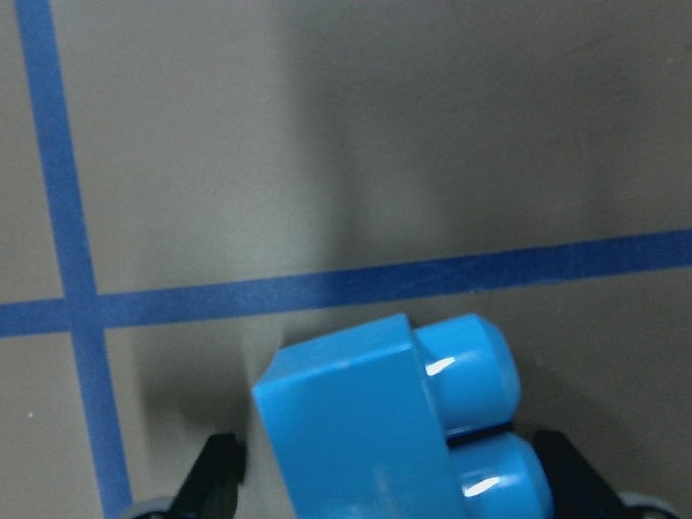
Depth of the spot at (x=191, y=435) from the viewer? Measure in m. Just the number.
0.148
At what distance from the camera does the spot at (x=69, y=211) appear? Measure in m. Just the number.
0.142
What's the distance from my viewpoint to the spot at (x=205, y=175)? Measure in m. Just the number.
0.139
What's the camera's distance to the spot at (x=439, y=142)? Measure in m. Just the number.
0.135
